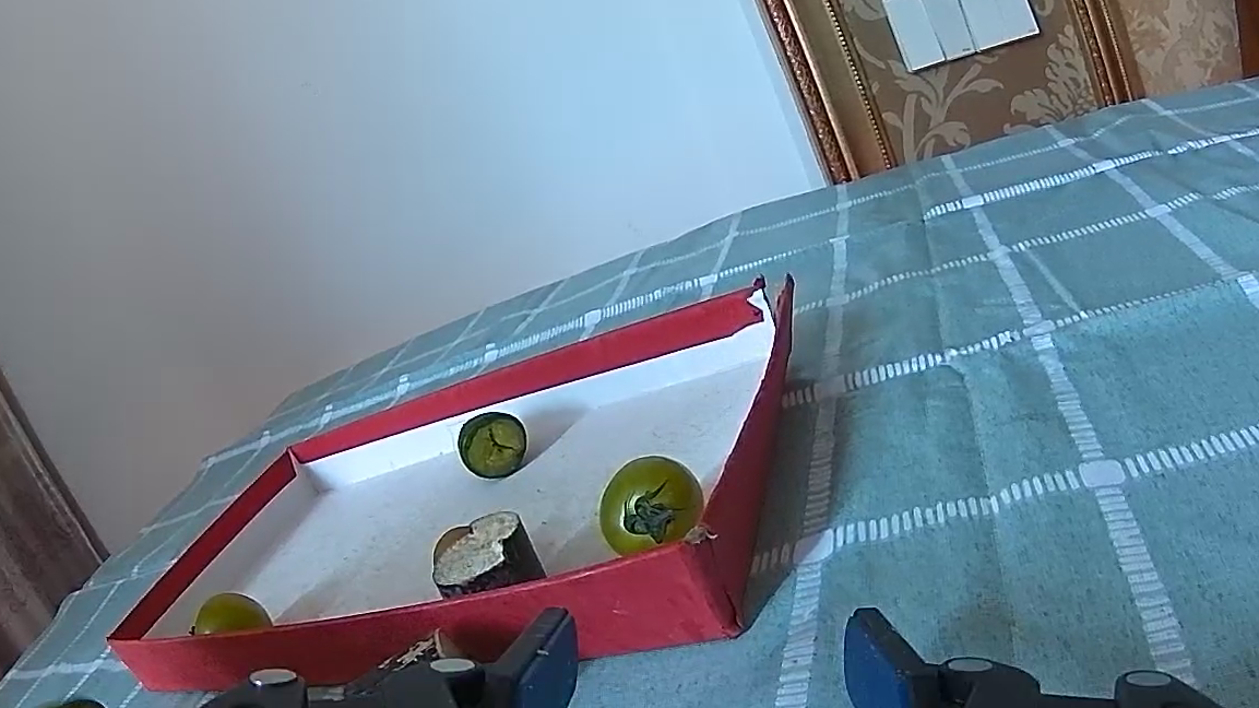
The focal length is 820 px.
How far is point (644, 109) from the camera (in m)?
0.883
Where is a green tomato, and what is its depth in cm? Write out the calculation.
Position in the image: (650, 504)
Edge pixels: (599, 515), (700, 489)
Span in pixels = sqrt((700 - 599)**2 + (515 - 489)**2) = 104 px
Real span ~ 3.2 cm
Depth = focal length * real span / span in pixels = 820 * 3.2 / 104 = 25.2 cm
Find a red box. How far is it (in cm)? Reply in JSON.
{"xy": [679, 592], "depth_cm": 20.9}
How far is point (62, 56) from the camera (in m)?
0.757
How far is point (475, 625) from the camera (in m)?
0.221
